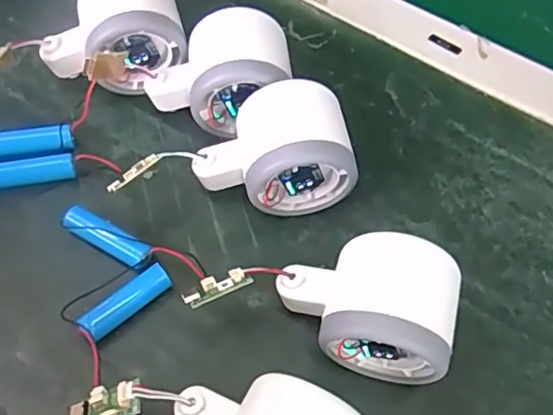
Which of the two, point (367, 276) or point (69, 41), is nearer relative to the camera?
point (367, 276)

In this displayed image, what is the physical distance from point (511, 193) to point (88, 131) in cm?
25.3

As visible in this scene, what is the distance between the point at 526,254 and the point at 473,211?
3.7 centimetres

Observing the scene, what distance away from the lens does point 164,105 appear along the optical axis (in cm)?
34.6

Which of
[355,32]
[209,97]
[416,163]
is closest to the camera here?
[209,97]

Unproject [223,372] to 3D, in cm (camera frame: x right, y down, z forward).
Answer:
(-2.7, 8.3, 29.8)

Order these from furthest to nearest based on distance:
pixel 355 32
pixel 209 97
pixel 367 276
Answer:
pixel 355 32, pixel 209 97, pixel 367 276

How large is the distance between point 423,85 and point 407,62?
2.1cm

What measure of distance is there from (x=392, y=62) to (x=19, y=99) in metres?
0.239

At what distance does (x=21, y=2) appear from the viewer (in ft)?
1.312

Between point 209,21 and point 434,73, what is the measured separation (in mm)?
154

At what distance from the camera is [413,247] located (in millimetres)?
275

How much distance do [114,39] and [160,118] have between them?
5.4 cm

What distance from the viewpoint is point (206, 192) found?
33.7 cm

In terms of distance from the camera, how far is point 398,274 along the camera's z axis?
0.278 m

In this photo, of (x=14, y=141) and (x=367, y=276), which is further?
(x=14, y=141)

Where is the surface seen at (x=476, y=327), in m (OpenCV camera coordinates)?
(0.105, 0.063, 0.312)

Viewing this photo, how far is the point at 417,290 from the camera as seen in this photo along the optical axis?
276 millimetres

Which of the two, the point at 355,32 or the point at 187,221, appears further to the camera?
the point at 355,32

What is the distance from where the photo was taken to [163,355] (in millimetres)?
299

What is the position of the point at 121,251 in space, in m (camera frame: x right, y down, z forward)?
(-0.080, 0.023, 0.307)

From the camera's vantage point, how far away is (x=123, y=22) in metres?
0.322

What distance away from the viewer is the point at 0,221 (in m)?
0.323
